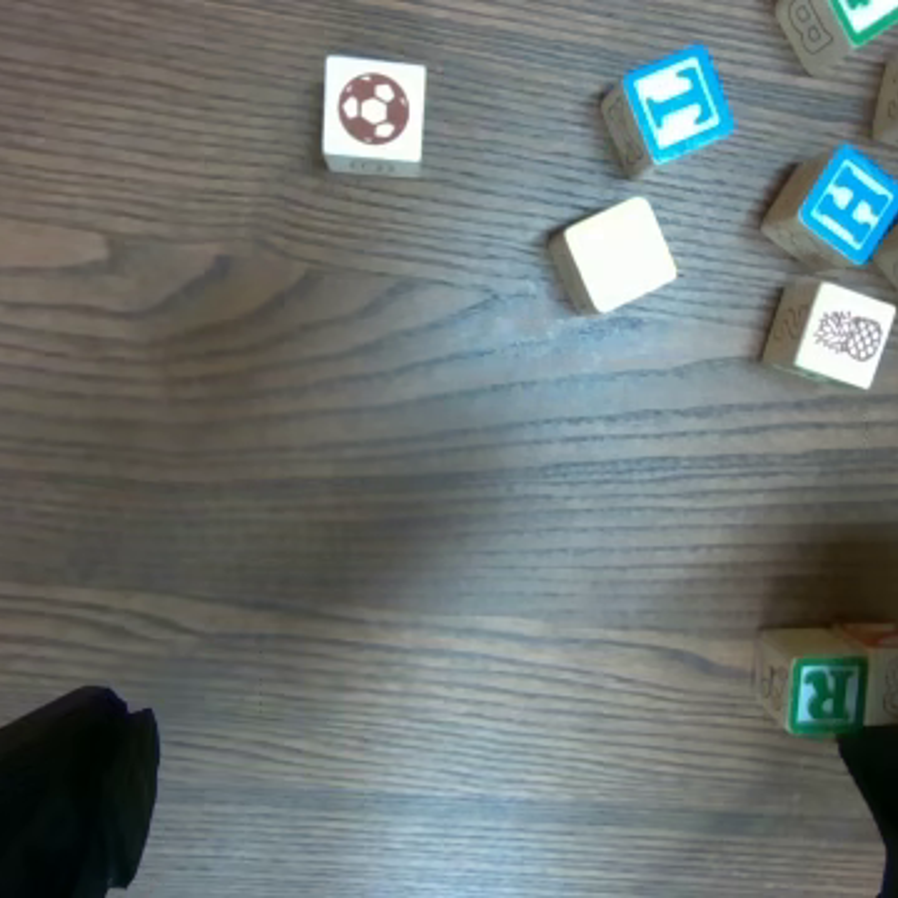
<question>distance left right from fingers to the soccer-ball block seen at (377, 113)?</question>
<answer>It comes to 4.5 cm to the left.</answer>
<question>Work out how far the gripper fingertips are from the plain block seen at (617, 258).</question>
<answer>About 19.7 cm from the plain block seen at (617, 258).</answer>
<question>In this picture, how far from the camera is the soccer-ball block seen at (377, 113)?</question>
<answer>Roughly 24.9 cm from the viewpoint.</answer>
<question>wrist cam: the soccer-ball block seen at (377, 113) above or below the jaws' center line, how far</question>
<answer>Nudge it 5.6 cm up.</answer>
